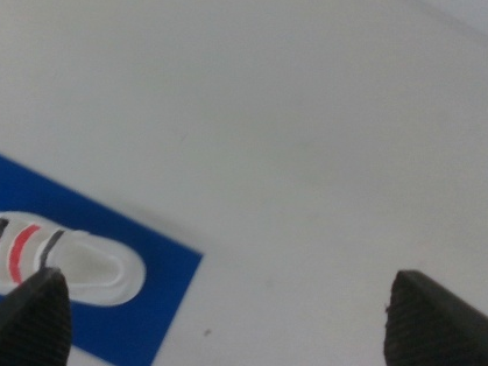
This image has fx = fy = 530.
(1) Report the distance the shoe at (44, 257) lies ahead of the fingertips along the gripper's heading. Use millimeters. Leave out the unit.
Solution: 227
(2) How far laterally do the gripper fingers have to travel to be aligned with the shoe at (44, 257), in millimeters? Leave out the unit. Use signs: + is right.
Solution: -119
